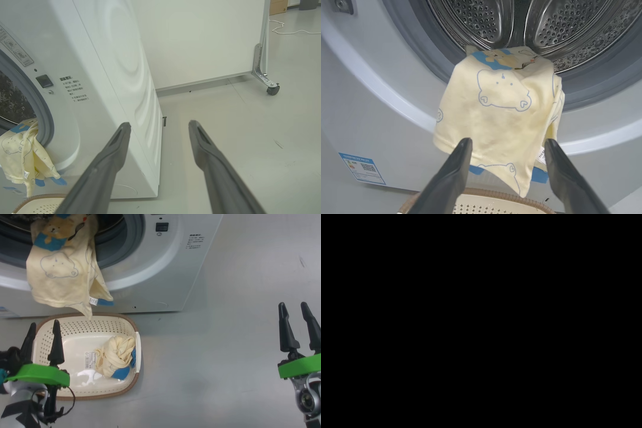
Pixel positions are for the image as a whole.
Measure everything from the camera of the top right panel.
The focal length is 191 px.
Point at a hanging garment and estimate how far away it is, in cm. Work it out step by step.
Pixel: (500, 109)
Endpoints: (440, 102), (557, 129)
Apparent size = √((557 - 440)² + (129 - 102)²) = 120 px
Real size ≈ 14.2 cm
Distance from the camera = focal length · real size / apparent size = 191 · 14.2 / 120 = 22.6 cm
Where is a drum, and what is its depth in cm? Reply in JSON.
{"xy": [530, 12], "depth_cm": 51.4}
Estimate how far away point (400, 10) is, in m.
0.19
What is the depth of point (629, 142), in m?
0.27
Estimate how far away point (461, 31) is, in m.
0.54
